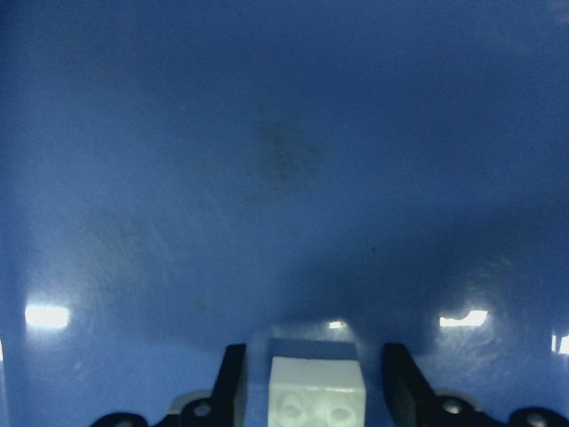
How far do I need to slide sideways to line up with the held block @ (317, 389) in cm?
Answer: Left by 0.2 cm.
